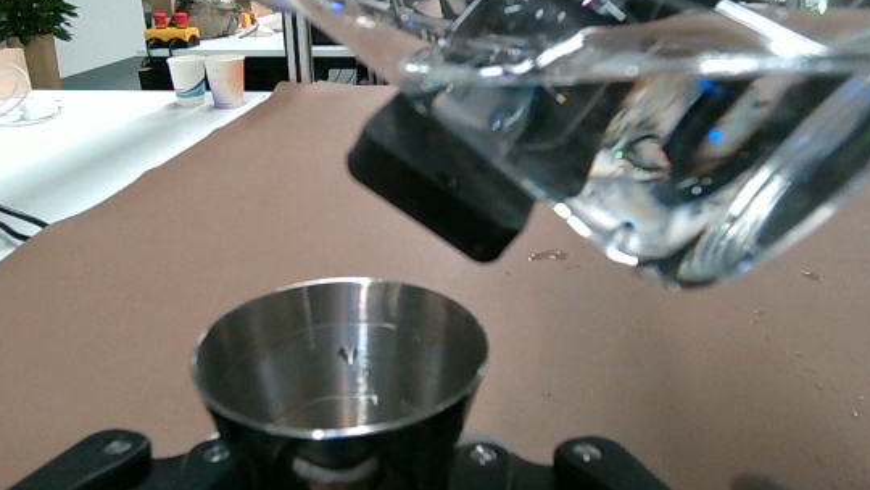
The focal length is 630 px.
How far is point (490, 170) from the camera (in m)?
0.17
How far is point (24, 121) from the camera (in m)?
1.06
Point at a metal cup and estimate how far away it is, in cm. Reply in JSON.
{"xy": [340, 381], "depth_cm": 13.9}
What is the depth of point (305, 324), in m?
0.14
